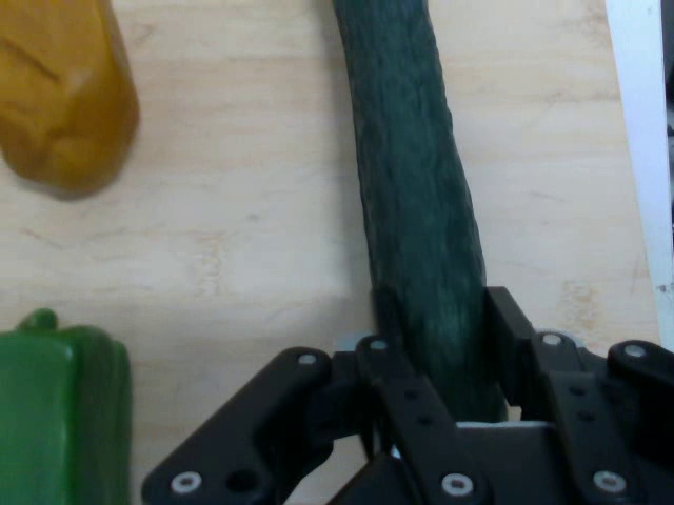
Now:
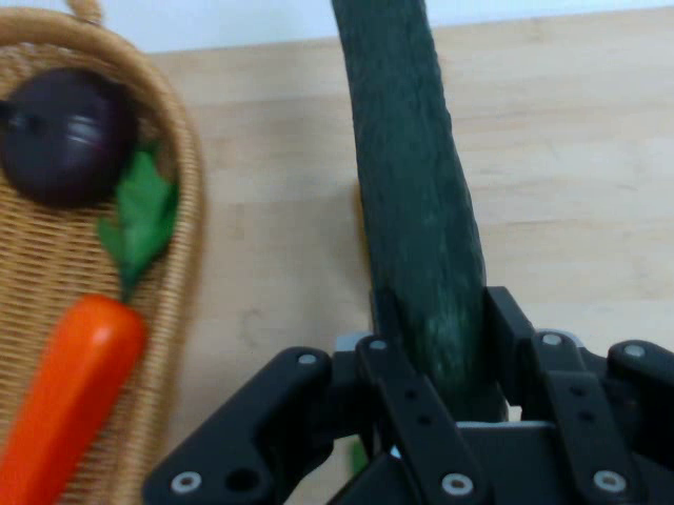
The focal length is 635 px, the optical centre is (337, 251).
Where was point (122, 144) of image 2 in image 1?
out of view
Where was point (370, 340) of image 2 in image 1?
on the gripper
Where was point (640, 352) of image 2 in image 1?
on the gripper
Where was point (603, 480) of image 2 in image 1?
on the gripper
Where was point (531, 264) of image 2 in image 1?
[260, 103]
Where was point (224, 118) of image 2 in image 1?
out of view
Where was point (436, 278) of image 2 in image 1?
moved
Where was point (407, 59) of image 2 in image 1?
moved
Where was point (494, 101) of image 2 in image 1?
out of view
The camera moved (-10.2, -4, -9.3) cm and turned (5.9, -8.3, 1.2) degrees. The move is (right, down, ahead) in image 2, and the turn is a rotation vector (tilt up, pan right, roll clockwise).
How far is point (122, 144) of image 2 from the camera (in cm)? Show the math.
Same point in image 1: out of view, so can't triangulate
Depth by eye ~ 35.4 cm
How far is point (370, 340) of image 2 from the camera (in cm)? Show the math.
Same point in image 1: it moves with the camera, so can't triangulate
Depth by eye ~ 15.5 cm
